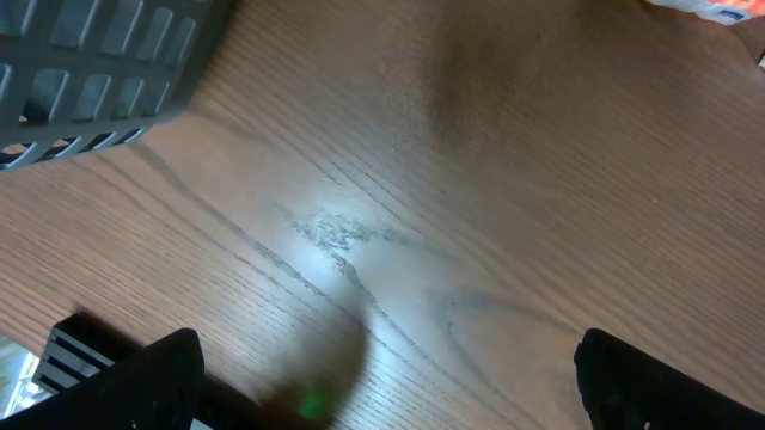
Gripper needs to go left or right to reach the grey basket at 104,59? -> left
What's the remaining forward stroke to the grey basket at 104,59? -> approx. 0.099 meters
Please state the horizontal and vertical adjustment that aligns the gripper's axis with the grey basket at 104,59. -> 0.115 meters left / 0.061 meters up
